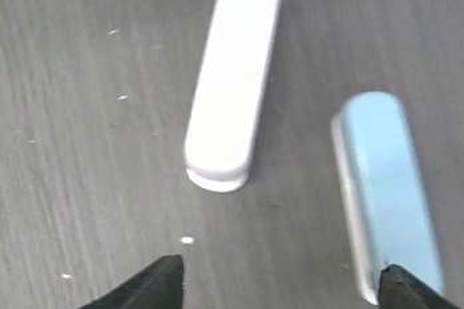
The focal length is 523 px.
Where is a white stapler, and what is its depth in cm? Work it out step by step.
Location: (234, 77)
Edge pixels: (199, 70), (266, 83)
Size in the image = √((266 - 199)² + (83 - 70)²) = 68 px
True size ≈ 2.9 cm
Depth = focal length × true size / size in the image = 523 × 2.9 / 68 = 22.3 cm
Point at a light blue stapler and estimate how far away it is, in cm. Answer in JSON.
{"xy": [390, 190], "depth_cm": 23.7}
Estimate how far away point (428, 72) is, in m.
0.288
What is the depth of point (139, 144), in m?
0.267
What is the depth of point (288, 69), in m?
0.278
